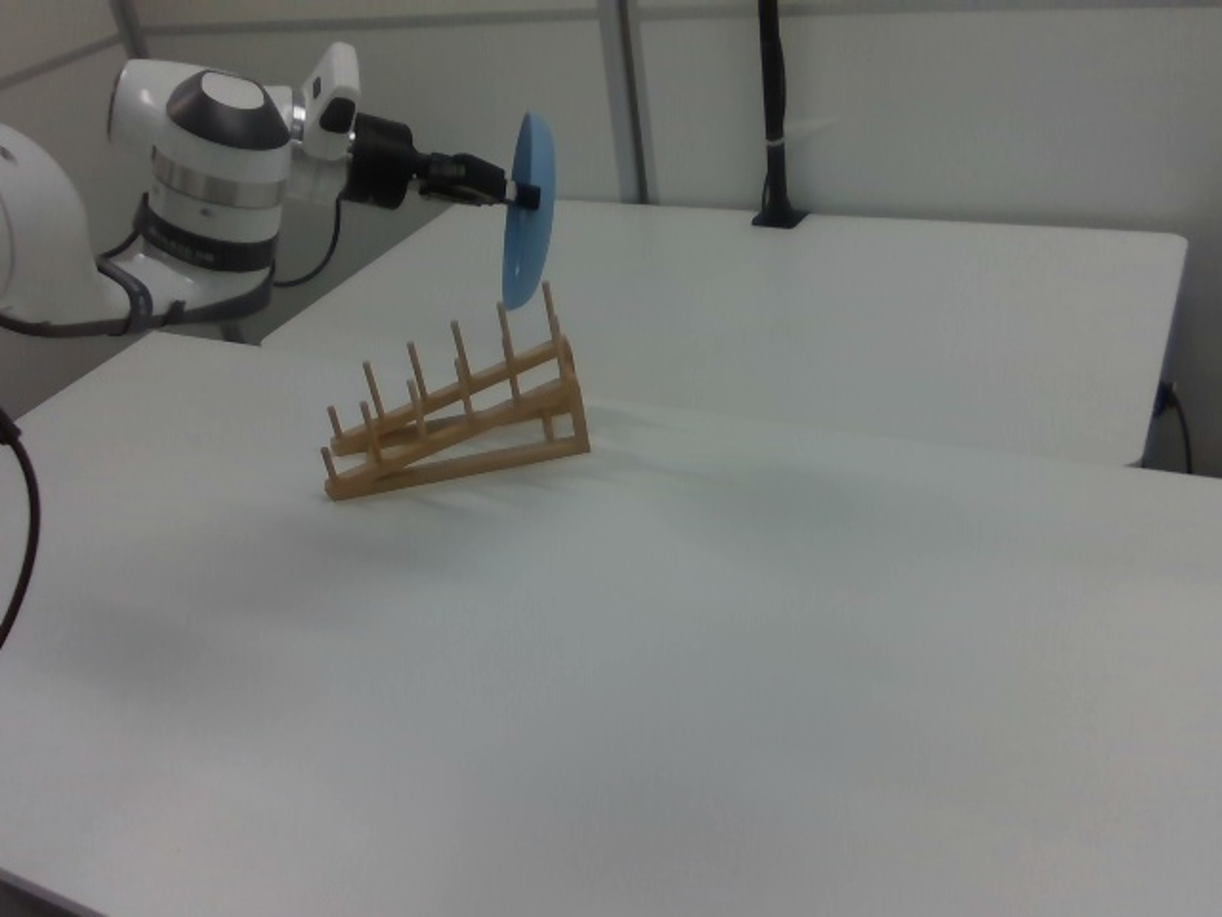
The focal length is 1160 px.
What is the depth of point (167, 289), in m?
0.853
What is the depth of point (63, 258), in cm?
69.6
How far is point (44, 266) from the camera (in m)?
0.681
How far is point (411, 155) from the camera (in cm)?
99.1
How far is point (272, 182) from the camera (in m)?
0.875
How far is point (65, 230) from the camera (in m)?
0.687
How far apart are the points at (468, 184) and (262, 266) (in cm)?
19.0
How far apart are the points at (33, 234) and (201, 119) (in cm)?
21.7
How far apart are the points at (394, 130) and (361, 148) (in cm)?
3.6
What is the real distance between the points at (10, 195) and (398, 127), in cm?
40.8
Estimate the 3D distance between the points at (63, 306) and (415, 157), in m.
0.353
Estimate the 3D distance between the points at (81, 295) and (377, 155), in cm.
31.5
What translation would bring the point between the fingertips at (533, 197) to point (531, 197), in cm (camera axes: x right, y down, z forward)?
-0.1, 0.4, -1.7
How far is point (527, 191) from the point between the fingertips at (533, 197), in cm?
1.8
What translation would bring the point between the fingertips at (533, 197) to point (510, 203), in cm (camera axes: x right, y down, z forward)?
-2.0, 0.9, -1.6
